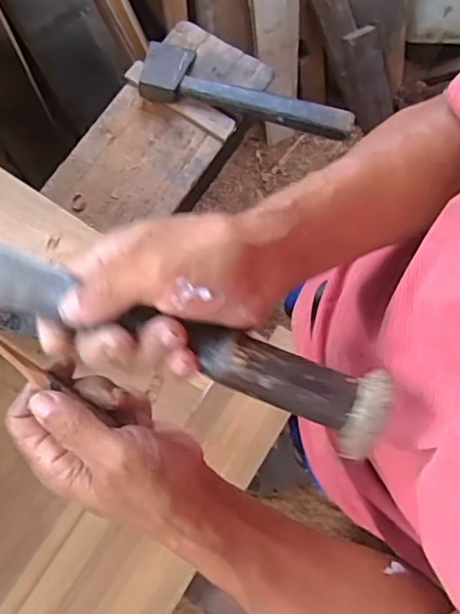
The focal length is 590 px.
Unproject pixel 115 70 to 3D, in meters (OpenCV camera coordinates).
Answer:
(-0.236, -0.490, 1.172)

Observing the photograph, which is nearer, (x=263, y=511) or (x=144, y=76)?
(x=263, y=511)

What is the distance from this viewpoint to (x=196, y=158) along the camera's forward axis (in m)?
0.894

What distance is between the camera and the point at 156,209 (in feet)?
2.880

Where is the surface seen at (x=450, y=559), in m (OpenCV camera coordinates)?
(0.111, 0.125, 0.309)

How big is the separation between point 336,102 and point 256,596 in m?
1.351

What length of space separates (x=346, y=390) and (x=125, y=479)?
0.427 ft

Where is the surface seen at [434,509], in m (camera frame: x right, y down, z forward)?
(0.108, 0.105, 0.321)

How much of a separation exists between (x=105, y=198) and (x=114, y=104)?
16.5 cm

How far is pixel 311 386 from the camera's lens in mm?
329

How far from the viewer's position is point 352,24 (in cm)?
132.1

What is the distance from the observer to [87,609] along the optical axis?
2.395ft

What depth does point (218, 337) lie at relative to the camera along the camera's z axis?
1.098 feet

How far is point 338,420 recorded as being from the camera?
1.092ft

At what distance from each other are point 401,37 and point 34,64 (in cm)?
85.1

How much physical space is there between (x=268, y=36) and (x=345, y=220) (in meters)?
1.064

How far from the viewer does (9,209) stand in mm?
806

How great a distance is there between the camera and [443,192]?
395mm

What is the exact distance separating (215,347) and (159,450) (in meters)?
0.069
